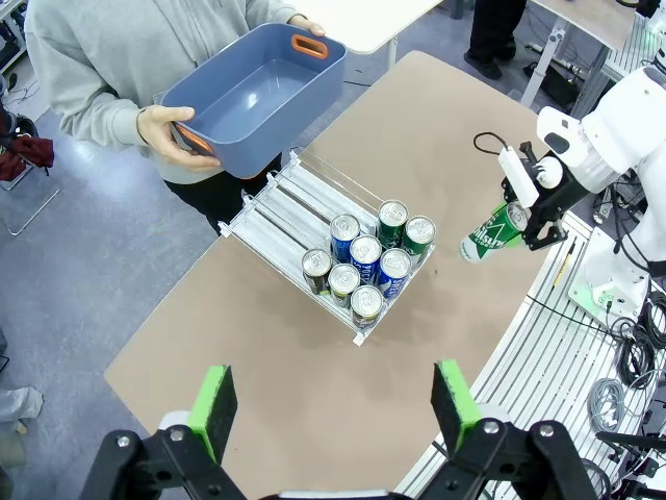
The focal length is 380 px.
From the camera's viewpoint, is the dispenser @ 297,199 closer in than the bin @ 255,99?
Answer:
Nope.
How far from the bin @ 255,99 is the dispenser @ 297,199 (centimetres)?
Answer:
About 23.9 cm, straight-line.
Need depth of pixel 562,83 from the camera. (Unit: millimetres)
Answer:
Looks like 2090 mm.
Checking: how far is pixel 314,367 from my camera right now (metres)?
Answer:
Maybe 0.678 m.
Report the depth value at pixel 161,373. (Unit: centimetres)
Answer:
Pixel 161,373 sits about 67.8 cm away.
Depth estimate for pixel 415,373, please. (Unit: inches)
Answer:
Looks like 26.2 in.
